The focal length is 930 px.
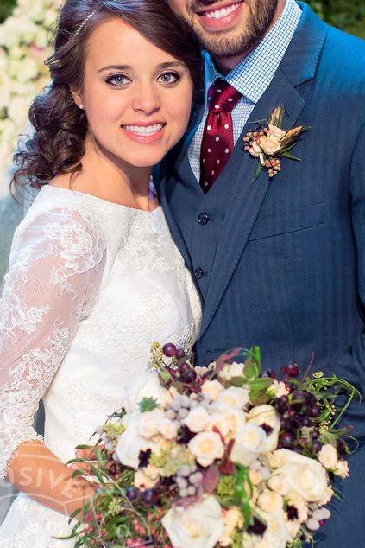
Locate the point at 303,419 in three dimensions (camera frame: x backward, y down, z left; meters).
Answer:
(-2.00, 0.31, -0.26)

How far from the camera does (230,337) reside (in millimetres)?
2526

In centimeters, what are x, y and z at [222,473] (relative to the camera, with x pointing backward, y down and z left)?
(-184, 39, -8)

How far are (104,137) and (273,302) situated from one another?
2.23ft

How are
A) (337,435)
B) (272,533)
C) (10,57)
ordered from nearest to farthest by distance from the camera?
1. (272,533)
2. (337,435)
3. (10,57)

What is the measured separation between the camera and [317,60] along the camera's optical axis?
249 cm

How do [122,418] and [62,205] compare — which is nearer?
[122,418]

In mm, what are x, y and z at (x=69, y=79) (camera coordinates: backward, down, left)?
(-2755, -580, 339)

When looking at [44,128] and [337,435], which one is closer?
[337,435]

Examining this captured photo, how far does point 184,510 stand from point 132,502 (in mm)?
156

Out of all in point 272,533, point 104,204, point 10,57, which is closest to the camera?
point 272,533

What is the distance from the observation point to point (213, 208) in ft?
8.42

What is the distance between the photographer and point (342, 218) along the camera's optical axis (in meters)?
2.39

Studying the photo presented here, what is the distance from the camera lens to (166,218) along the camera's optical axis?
111 inches

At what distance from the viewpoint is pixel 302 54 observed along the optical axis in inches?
98.9

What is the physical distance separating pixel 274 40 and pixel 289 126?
29 cm

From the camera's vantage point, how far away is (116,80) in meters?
2.63

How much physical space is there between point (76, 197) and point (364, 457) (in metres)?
1.05

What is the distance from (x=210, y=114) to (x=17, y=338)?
2.85 feet

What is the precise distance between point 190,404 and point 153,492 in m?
0.19

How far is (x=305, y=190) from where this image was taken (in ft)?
7.89

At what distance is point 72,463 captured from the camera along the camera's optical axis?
237 centimetres
